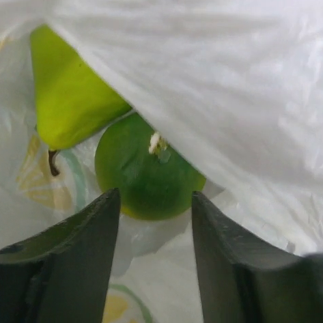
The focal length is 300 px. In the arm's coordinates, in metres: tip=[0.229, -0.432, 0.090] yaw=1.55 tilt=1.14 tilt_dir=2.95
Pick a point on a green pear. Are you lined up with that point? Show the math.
Green pear: at (70, 92)
Spot straight below the gripper: (139, 200)
Offset right in the picture ≈ -0.044 m
Offset up in the picture ≈ 0.065 m
Picture right, in the arm's axes = (cos(yaw), sin(yaw)) = (cos(1.55), sin(1.55)) = (0.021, 1.000)
Picture up, in the arm's axes = (-sin(yaw), cos(yaw)) = (-1.000, 0.021)
Move = offset right * picture right + offset up * picture up = -0.044 * (0.021, 1.000) + 0.065 * (-1.000, 0.021) = (-0.066, -0.043) m
Goal = tip + move = (0.229, -0.432) + (-0.066, -0.043) = (0.163, -0.475) m
Distance to move = sqrt((-0.066)^2 + (-0.043)^2) = 0.079 m
Lined up (within 0.02 m)? 0.079 >= 0.02, so no
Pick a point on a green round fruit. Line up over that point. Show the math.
Green round fruit: at (148, 167)
Spot straight below the gripper: (139, 200)
Offset right in the picture ≈ 0.004 m
Offset up in the picture ≈ 0.019 m
Picture right, in the arm's axes = (cos(yaw), sin(yaw)) = (cos(1.55), sin(1.55)) = (0.021, 1.000)
Picture up, in the arm's axes = (-sin(yaw), cos(yaw)) = (-1.000, 0.021)
Move = offset right * picture right + offset up * picture up = 0.004 * (0.021, 1.000) + 0.019 * (-1.000, 0.021) = (-0.019, 0.004) m
Goal = tip + move = (0.229, -0.432) + (-0.019, 0.004) = (0.210, -0.428) m
Distance to move = sqrt((-0.019)^2 + 0.004^2) = 0.019 m
Lined up already (within 0.02 m)? 0.019 < 0.02, so yes
